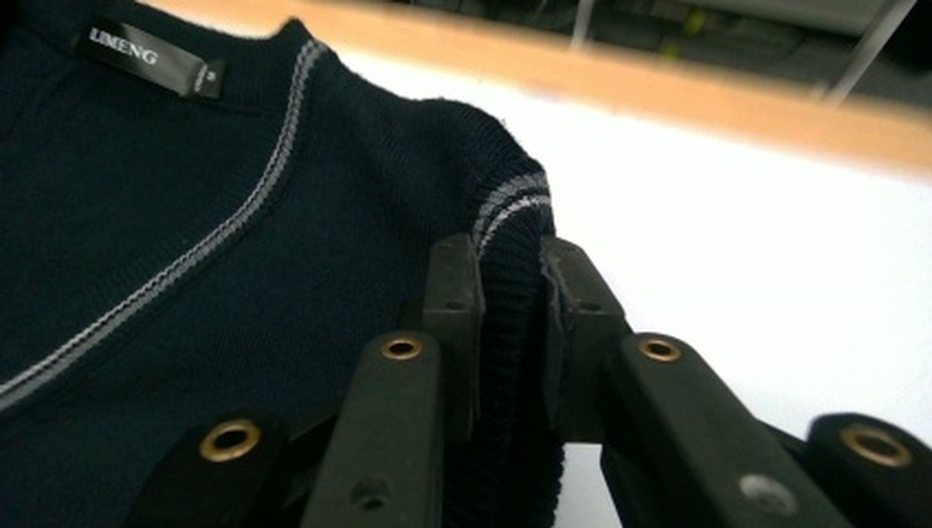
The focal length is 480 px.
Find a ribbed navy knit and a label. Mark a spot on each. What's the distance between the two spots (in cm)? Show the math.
Ribbed navy knit: pixel (220, 225), depth ≈ 18.0 cm
Label: pixel (117, 45), depth ≈ 20.0 cm
Difference in the image plane ≈ 9.5 cm
Depth difference = 20.0 - 18.0 = 2.0 cm
Distance = sqrt(difference in the image plane^2 + depth difference^2) = sqrt(9.5^2 + 2.0^2) = 9.7 cm
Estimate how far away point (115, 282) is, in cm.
17.1
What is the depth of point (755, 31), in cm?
158.3
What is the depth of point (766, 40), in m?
1.58
